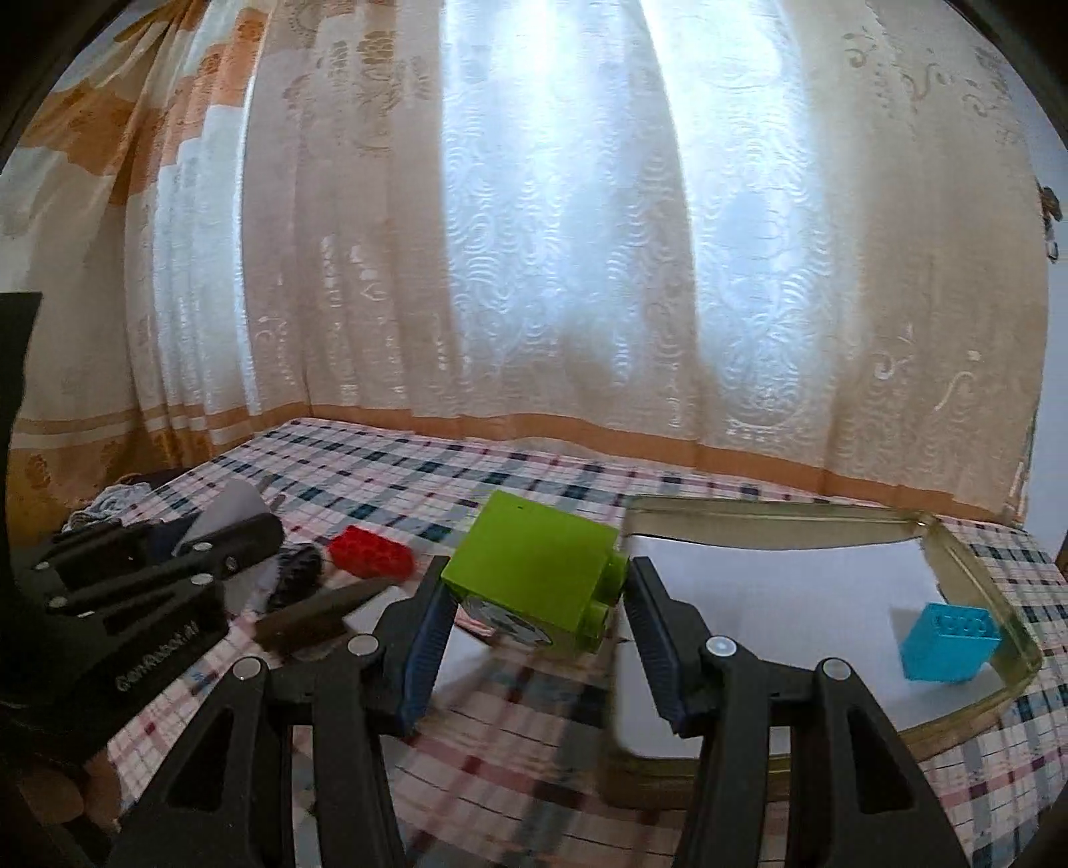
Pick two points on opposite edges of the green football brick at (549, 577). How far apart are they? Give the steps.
Physical size ≈ 4.3 cm
Edges: (459, 545), (616, 602)
Size in the image = √((616 - 459)² + (602 - 545)²) = 167 px
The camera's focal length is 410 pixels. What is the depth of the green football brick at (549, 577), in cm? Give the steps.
Depth = focal length · physical size / size in the image = 410 · 4.3 / 167 = 10.6 cm
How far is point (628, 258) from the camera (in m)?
0.352
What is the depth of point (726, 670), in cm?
6.3
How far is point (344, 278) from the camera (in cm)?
48.7
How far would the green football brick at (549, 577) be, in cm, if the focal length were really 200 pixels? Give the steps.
Depth = focal length · physical size / size in the image = 200 · 4.3 / 167 = 5.1 cm
